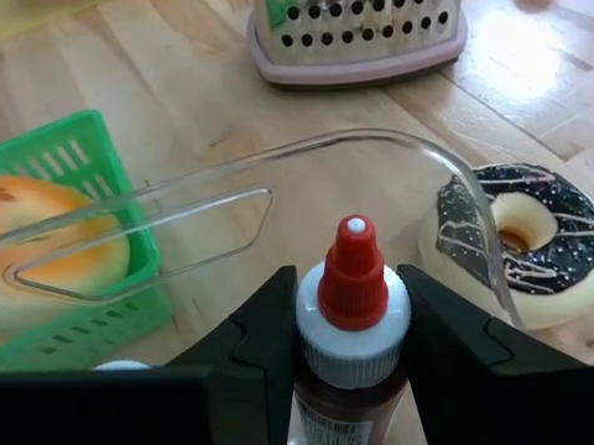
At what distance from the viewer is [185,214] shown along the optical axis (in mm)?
238

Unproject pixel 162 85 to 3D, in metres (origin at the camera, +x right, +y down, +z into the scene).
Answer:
(-0.102, -0.104, 0.311)

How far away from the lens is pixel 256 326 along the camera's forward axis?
73mm

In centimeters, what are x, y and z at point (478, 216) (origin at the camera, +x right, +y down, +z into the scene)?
(8.2, -0.3, 17.7)

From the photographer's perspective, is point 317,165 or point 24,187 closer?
point 24,187

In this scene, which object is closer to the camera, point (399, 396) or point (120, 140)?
point (399, 396)

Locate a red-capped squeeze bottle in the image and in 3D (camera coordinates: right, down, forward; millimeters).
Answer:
(353, 310), at (12, 18, 83)

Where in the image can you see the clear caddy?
(332, 162)

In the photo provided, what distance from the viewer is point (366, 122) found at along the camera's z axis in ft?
0.860

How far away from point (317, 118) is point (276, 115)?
0.093 feet

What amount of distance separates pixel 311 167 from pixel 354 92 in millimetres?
75

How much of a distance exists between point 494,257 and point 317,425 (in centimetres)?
10.7

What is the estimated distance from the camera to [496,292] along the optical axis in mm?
161

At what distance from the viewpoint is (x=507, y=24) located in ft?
1.004

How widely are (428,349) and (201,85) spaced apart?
0.910ft

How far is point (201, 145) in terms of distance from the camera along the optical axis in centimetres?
26.9

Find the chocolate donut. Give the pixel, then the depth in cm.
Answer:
(526, 241), 18.0 cm

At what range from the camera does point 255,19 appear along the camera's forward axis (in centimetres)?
29.1

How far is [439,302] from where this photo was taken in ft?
0.262

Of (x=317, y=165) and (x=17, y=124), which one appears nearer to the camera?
(x=317, y=165)
